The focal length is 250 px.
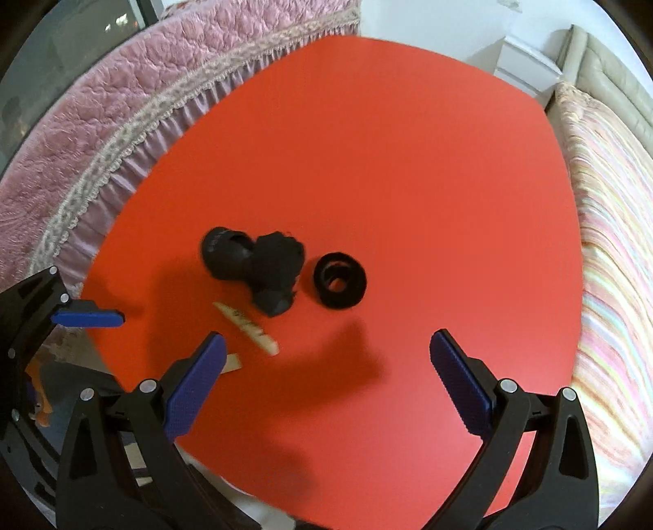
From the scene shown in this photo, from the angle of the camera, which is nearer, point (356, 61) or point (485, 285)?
point (485, 285)

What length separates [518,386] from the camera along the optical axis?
0.061m

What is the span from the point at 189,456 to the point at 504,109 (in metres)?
0.588

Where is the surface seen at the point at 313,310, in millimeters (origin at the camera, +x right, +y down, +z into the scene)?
(-9, 33, 178)

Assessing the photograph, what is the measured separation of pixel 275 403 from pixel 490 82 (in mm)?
603

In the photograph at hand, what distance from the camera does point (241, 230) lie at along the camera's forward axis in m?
0.208

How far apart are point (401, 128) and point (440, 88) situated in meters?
0.156

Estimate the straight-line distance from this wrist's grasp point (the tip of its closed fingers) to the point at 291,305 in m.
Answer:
0.051

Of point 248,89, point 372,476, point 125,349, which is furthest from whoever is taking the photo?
point 248,89

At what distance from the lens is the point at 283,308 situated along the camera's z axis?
16.6cm

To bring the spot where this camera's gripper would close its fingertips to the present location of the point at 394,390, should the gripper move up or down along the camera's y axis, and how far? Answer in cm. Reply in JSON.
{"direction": "down", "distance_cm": 5.0}

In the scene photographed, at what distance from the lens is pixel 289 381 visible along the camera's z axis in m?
0.159

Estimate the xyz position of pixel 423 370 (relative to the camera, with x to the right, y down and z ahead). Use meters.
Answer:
(0.069, 0.075, 0.156)

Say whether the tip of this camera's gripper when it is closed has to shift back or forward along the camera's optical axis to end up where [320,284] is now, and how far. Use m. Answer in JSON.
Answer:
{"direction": "forward", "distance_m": 0.037}

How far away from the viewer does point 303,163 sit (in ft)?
0.763

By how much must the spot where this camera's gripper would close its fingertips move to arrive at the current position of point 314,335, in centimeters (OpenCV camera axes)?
(-0.9, 1.3, 4.2)

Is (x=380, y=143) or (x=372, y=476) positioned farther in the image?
(x=380, y=143)

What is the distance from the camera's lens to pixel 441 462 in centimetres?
12.6

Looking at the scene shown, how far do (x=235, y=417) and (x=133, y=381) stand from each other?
109 mm

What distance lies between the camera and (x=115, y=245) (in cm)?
21.6

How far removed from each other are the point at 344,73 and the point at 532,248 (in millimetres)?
358

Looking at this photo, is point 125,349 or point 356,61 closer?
point 125,349

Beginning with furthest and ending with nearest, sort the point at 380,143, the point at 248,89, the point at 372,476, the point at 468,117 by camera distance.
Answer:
the point at 248,89, the point at 468,117, the point at 380,143, the point at 372,476

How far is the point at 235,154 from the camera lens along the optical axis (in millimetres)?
247

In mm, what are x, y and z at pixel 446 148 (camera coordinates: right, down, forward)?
(133, -128, 234)

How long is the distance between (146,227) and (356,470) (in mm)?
297

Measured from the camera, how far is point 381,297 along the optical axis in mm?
178
